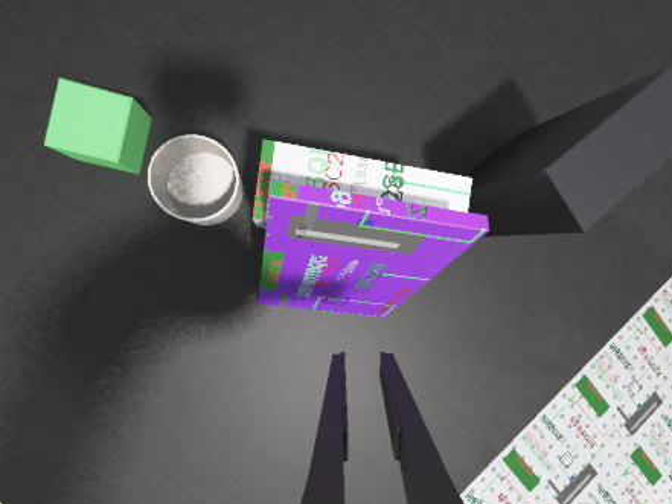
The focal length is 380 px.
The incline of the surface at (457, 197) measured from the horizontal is 0 degrees.
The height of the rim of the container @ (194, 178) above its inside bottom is 1.3 inches.
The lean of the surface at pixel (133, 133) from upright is 0 degrees.
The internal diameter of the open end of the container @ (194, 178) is 1.6 inches.
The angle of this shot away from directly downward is 10 degrees.
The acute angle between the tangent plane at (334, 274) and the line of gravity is 26 degrees.
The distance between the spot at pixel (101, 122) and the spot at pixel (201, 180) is 2.2 inches.
